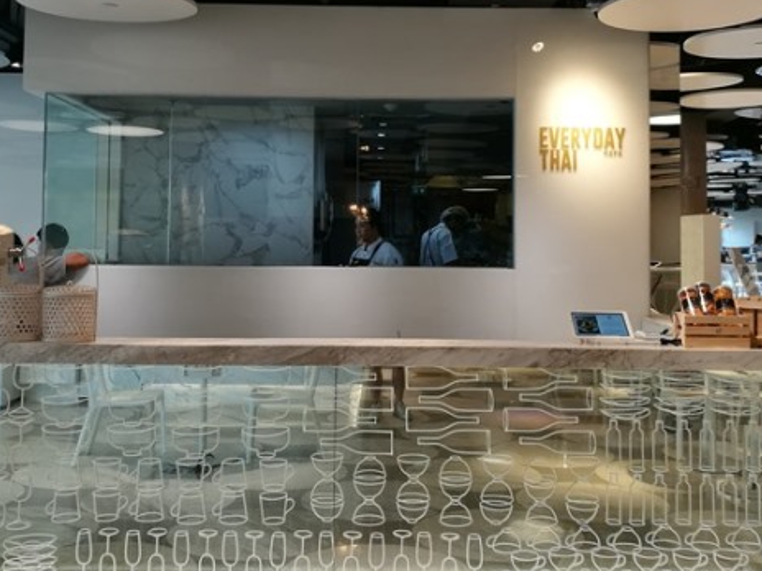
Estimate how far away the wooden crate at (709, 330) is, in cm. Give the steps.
Edge pixels: (674, 328), (754, 331)
Physical span ≈ 33.9 cm
Span in the image = √((754 - 674)² + (331 - 328)²) = 80 px
Focal length ≈ 920 px
Distance from the camera = focal length · physical span / span in the image = 920 · 33.9 / 80 = 389.9 cm
